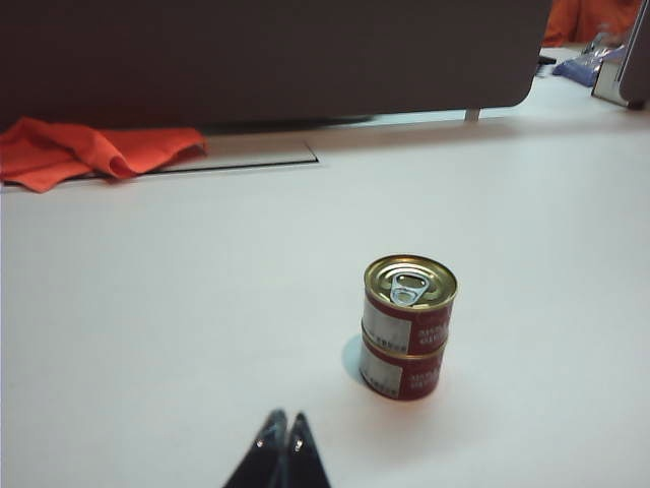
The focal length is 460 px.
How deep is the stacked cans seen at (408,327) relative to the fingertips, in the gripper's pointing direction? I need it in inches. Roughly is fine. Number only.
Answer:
5
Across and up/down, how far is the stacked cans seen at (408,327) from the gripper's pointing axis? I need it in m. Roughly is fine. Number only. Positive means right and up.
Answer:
[0.05, -0.08]
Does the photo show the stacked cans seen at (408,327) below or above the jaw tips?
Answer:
above
